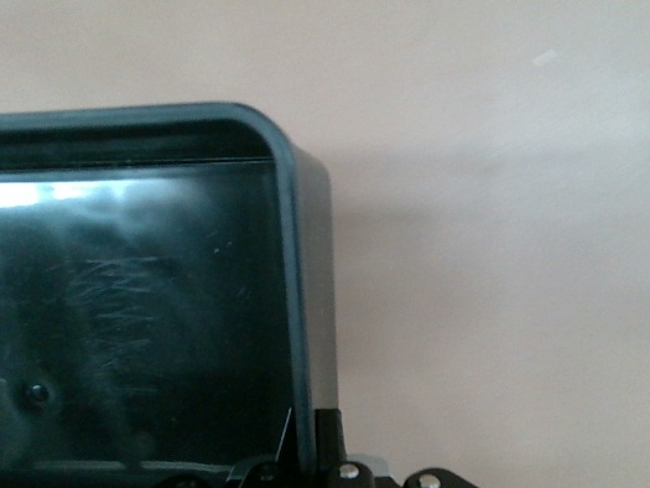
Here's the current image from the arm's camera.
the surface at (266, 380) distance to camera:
241 mm
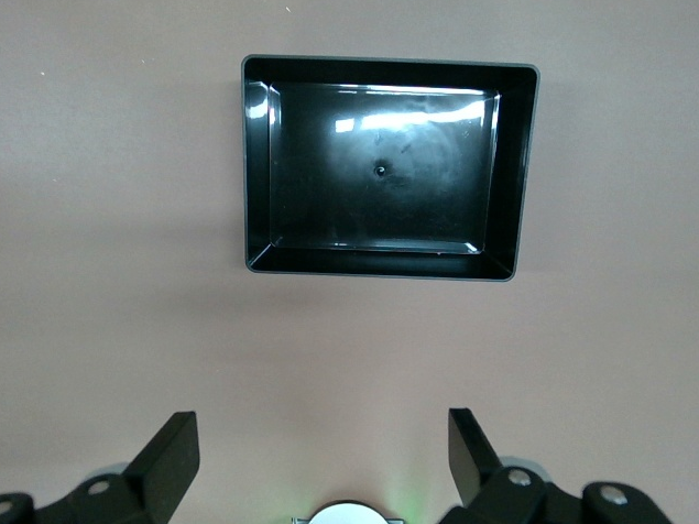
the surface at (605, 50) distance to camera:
525 mm
